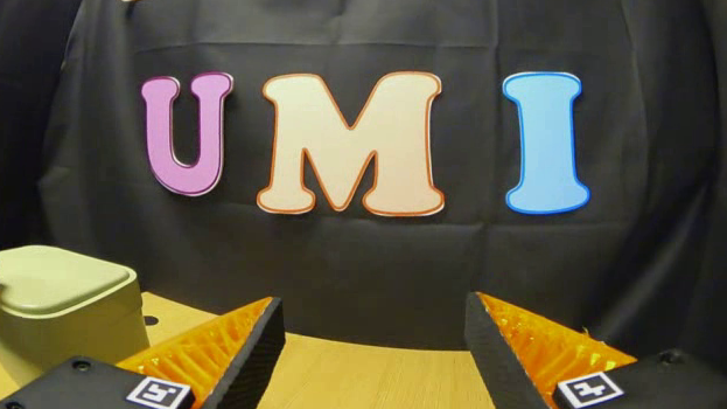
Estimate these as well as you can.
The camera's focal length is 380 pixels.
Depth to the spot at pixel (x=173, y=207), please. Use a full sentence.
The spot at pixel (x=173, y=207) lies at roughly 80.6 centimeters from the camera.
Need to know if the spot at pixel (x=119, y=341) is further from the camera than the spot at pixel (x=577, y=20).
no
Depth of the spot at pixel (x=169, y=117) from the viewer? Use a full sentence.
The distance from the camera to the spot at pixel (x=169, y=117) is 78.3 centimeters.
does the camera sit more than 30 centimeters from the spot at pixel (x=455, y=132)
yes
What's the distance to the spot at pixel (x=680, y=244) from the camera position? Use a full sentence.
In this image, the depth of the spot at pixel (x=680, y=244) is roughly 60.2 centimeters.
